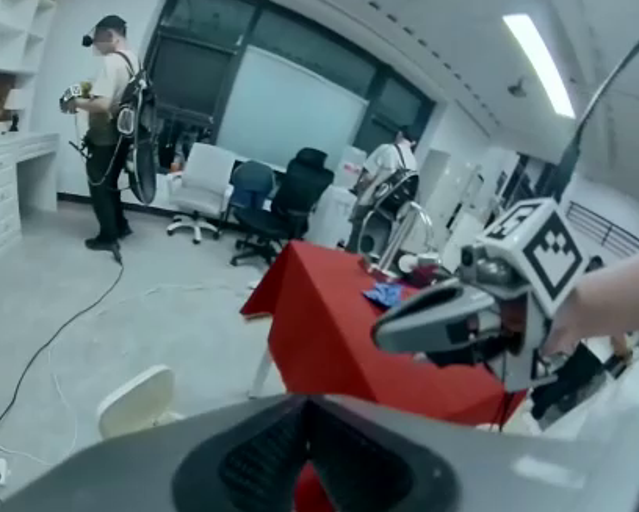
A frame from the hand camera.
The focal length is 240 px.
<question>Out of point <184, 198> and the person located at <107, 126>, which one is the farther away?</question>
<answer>Point <184, 198> is further.</answer>
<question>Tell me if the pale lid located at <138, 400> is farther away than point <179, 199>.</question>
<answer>No.</answer>
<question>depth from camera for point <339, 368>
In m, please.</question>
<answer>Depth: 0.38 meters.</answer>
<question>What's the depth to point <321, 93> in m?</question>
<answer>That's 2.63 meters.</answer>
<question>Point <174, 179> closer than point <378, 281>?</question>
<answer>No.</answer>
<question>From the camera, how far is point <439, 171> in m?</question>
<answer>3.04 meters, roughly.</answer>
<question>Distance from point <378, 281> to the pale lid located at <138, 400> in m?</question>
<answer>That's roughly 0.68 meters.</answer>
